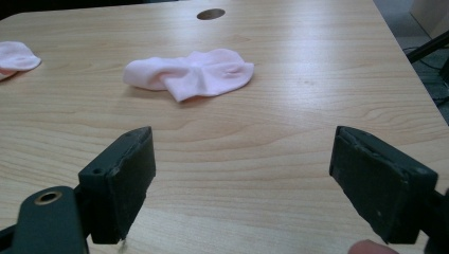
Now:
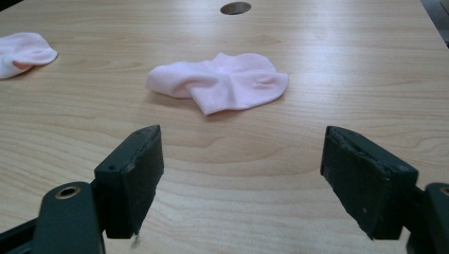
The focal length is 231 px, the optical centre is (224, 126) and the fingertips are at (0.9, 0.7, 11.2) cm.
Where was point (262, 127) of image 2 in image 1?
[230, 109]
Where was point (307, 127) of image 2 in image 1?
[272, 107]
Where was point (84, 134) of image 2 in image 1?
[64, 127]
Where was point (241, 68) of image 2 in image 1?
[212, 61]
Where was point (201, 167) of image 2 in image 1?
[173, 146]
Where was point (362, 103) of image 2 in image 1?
[323, 85]
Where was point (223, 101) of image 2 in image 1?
[194, 88]
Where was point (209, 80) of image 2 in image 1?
[181, 70]
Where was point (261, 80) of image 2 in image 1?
[229, 70]
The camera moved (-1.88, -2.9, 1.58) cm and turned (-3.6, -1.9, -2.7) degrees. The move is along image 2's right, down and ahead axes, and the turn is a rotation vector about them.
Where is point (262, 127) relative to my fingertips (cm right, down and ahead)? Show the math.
In image 1: (230, 109)
Lens distortion: small
With the camera's turn undone = (230, 109) rotated by (3.6, 1.9, 2.7) degrees = (239, 95)
Parallax in y = 95 - 127 = -32 px
Pixels from centre = 95 - 126 = -31 px
Depth = (focal length * move down - pixels from centre * move ahead) / parallax = (231 * (-2.9) - (-31) * 1.58) / (-32) = (-669.9 - (-48.98)) / (-32) = -620.92 / (-32) = 19.4 cm
Right of the camera = (x - centre x) * depth / focal length = (262 - 224) * 19.4 / 231 = 3.2 cm
Down from the camera = (y - centre y) * depth / focal length = (127 - 126) * 19.4 / 231 = 0.1 cm
From the fingertips = (right, down, depth) - fingertips = (3.2, 0.1, 19.4) - (0.9, 0.7, 11.2) = (2.3, -0.6, 8.2) cm
Between the fingers? no
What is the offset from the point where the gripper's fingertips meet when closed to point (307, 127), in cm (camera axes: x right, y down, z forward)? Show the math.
In image 1: (272, 107)
Lens distortion: small
With the camera's turn undone = (272, 107) rotated by (3.6, 1.9, 2.7) degrees = (282, 95)
Parallax in y = 95 - 127 = -32 px
Pixels from centre = 95 - 126 = -31 px
Depth = (focal length * move down - pixels from centre * move ahead) / parallax = (231 * (-2.9) - (-31) * 1.58) / (-32) = (-669.9 - (-48.98)) / (-32) = -620.92 / (-32) = 19.4 cm
Right of the camera = (x - centre x) * depth / focal length = (307 - 224) * 19.4 / 231 = 7.0 cm
Down from the camera = (y - centre y) * depth / focal length = (127 - 126) * 19.4 / 231 = 0.1 cm
From the fingertips = (right, down, depth) - fingertips = (7.0, 0.1, 19.4) - (0.9, 0.7, 11.2) = (6.1, -0.6, 8.2) cm
Between the fingers? no
